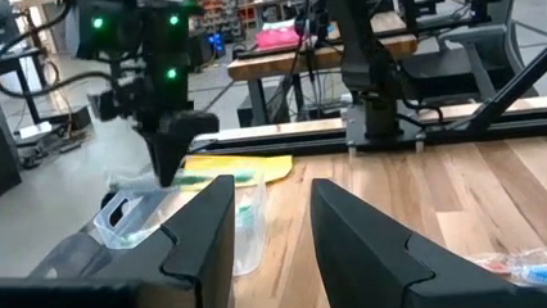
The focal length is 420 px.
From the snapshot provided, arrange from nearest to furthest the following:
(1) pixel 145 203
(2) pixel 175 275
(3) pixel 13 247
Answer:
(2) pixel 175 275 → (1) pixel 145 203 → (3) pixel 13 247

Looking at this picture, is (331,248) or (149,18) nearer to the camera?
(331,248)

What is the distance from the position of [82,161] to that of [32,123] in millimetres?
1384

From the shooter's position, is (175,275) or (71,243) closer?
(175,275)

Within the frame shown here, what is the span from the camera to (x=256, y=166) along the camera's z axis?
77.0cm

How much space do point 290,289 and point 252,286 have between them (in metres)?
0.04

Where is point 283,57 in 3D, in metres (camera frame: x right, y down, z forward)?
(0.044, -0.478, 2.036)

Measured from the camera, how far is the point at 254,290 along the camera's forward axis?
1.535 ft

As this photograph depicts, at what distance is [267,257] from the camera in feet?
1.72

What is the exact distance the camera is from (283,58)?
2.01 metres

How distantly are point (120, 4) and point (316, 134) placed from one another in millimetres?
510

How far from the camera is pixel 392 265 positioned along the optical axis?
6.7 cm

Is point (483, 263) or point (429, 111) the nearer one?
point (483, 263)

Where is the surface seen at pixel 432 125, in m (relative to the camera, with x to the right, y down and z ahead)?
(0.286, -0.054, 0.779)

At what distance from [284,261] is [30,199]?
11.127 feet

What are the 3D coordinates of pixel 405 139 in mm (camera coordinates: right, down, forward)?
(228, -27, 748)

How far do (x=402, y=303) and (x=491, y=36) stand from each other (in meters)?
2.35

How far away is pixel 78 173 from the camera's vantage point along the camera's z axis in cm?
362.7

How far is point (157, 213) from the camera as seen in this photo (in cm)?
66.3

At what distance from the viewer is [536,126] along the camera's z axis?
2.350 feet

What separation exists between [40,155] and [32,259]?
83.62 inches

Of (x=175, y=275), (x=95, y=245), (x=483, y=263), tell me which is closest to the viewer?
(x=175, y=275)

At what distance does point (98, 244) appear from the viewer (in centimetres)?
50.6
